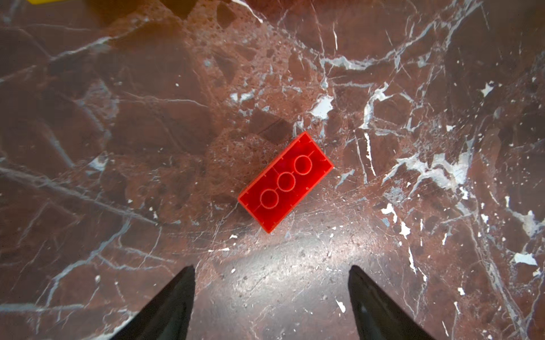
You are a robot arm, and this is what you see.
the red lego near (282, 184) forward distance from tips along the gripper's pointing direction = 52mm
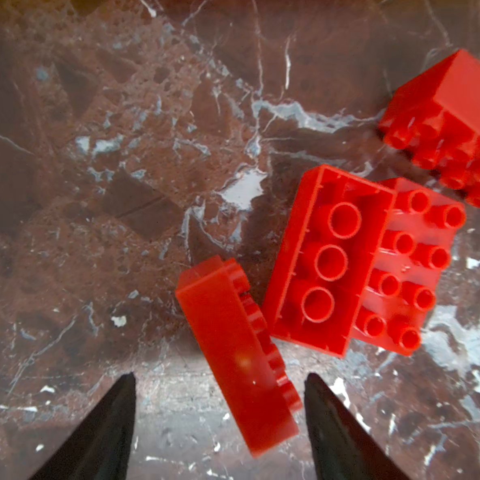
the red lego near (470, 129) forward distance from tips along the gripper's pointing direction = 42mm
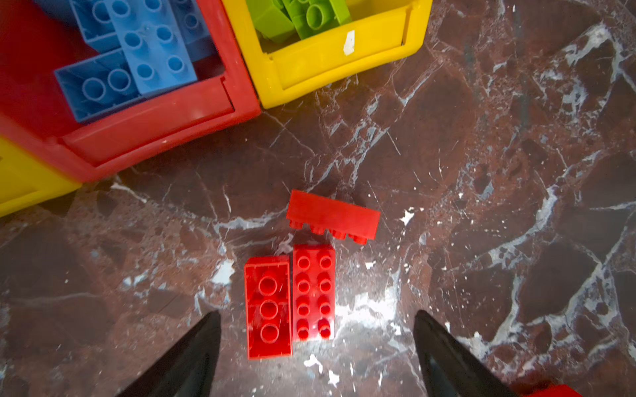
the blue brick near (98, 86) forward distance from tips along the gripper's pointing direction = 95mm
